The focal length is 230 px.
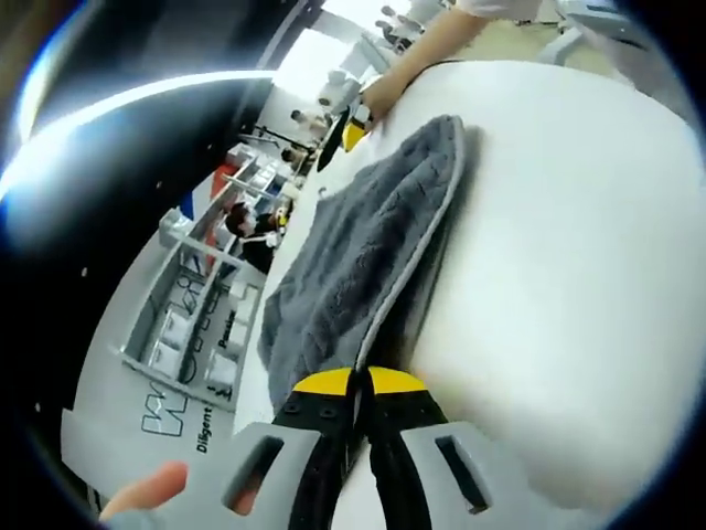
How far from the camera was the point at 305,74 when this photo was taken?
4022mm

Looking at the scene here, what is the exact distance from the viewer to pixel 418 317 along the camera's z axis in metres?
0.124

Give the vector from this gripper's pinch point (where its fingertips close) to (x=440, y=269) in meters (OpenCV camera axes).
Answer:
(0.049, -0.048, 0.002)

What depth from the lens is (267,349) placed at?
0.334 metres

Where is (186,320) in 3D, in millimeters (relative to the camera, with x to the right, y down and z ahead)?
(-1605, 520, 1734)

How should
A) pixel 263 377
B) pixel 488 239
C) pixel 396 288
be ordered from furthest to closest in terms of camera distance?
pixel 263 377 → pixel 396 288 → pixel 488 239

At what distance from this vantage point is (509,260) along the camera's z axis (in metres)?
0.088

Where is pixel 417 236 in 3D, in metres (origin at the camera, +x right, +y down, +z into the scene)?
(0.037, -0.017, 0.139)

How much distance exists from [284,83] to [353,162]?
19.143ft

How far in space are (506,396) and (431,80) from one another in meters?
0.376

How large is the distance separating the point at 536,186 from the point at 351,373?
127 millimetres

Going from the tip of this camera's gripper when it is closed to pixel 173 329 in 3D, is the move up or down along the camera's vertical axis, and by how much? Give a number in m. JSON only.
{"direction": "down", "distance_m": 0.530}

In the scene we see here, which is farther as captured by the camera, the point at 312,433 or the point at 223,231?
the point at 223,231

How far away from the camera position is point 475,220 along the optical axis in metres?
0.114

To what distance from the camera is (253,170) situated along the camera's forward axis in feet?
14.109

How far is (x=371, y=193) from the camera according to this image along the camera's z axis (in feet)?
0.645

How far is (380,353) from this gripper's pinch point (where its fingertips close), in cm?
2.4

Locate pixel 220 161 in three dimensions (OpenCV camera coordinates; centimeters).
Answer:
(-311.8, -235.1, 427.7)

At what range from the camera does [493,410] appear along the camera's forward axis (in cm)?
6.6

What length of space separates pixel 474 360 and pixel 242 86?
5507 millimetres

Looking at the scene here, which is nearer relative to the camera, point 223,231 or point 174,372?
point 174,372

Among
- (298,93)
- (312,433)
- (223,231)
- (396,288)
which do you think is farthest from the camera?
(298,93)

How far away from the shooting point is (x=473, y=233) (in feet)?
0.371

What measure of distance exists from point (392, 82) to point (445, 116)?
0.310 metres

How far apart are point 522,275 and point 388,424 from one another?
3.01 inches

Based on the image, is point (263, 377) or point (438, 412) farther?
point (263, 377)

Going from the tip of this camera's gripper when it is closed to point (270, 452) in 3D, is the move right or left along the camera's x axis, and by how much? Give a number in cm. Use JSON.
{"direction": "left", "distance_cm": 2.4}
